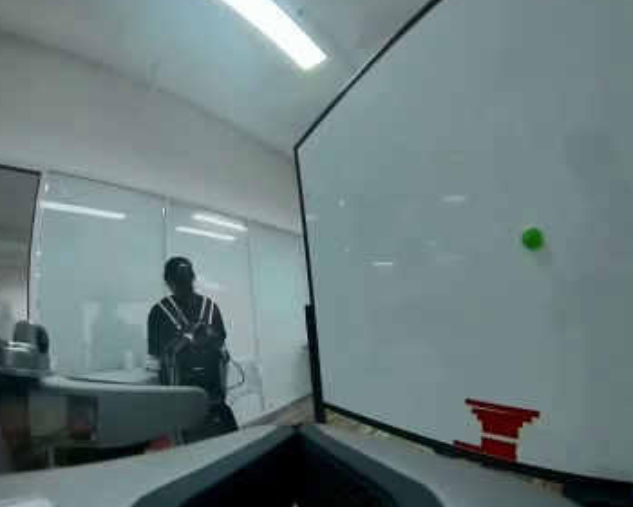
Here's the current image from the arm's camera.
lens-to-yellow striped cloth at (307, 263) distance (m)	No yellow striped cloth in this image.
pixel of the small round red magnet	Not visible.
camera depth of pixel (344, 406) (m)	0.694
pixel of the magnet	(532, 241)
